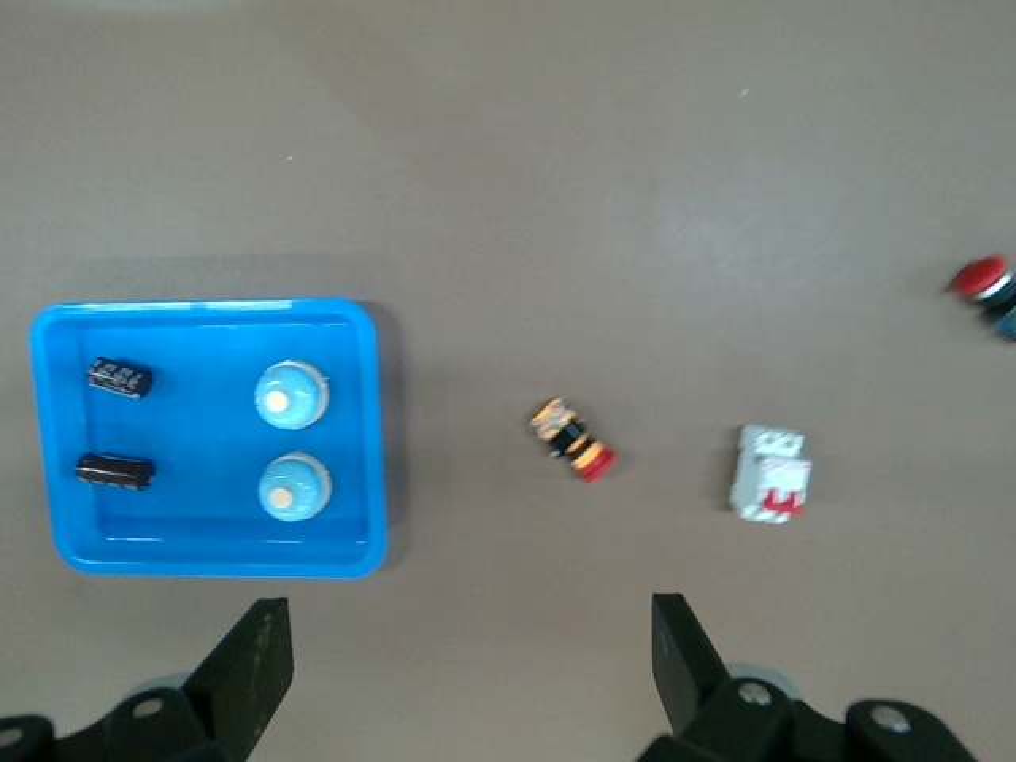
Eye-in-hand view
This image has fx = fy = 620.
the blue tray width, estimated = 0.335 m.
